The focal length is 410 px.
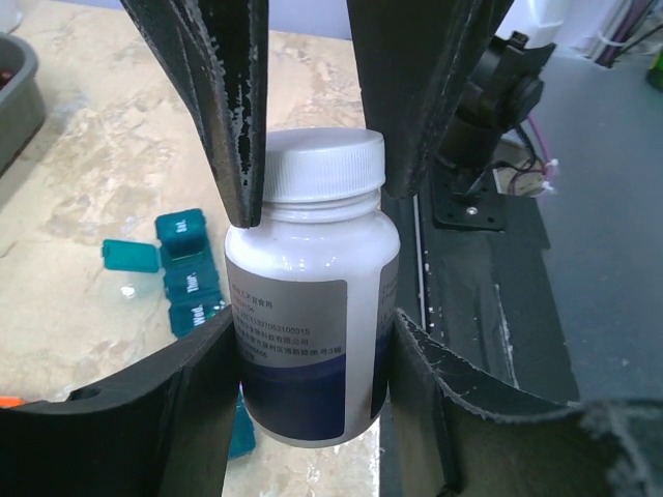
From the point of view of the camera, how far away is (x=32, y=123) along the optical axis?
39.5 cm

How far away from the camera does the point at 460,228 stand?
386 mm

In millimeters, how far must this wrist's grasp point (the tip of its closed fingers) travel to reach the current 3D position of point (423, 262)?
236

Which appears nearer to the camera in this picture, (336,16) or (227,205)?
(227,205)

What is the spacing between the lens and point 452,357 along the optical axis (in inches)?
3.83

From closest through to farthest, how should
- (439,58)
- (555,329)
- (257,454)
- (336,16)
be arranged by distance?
(439,58), (257,454), (555,329), (336,16)

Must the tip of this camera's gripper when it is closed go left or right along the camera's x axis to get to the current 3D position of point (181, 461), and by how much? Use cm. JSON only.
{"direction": "left", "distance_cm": 2.5}

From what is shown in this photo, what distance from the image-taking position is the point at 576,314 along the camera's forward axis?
1.127 ft

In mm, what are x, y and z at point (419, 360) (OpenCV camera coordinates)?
(19, 26, 96)

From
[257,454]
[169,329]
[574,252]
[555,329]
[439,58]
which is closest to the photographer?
[439,58]

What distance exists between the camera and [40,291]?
0.313 m

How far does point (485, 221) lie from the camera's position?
0.390m

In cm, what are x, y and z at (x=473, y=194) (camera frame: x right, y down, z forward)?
(13.5, -5.7, 40.2)

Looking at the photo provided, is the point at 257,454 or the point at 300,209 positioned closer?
the point at 300,209

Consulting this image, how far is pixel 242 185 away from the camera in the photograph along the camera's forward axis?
0.276 ft

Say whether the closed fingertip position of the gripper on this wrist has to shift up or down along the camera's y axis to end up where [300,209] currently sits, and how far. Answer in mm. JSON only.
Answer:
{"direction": "up", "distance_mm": 34}

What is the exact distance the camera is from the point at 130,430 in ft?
0.209

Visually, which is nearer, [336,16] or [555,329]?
[555,329]

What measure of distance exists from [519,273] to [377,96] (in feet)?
1.019

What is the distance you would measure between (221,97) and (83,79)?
513 millimetres

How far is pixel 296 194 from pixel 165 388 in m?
0.049

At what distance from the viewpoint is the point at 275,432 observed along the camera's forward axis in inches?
4.71

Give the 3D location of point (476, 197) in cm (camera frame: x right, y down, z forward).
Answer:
(13.8, -5.5, 40.4)

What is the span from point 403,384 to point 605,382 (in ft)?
0.931

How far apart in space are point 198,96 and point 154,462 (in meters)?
0.068

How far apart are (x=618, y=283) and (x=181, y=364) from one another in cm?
40.2

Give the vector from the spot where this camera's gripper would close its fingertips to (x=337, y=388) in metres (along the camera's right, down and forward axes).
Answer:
(0.008, 0.014, -0.036)
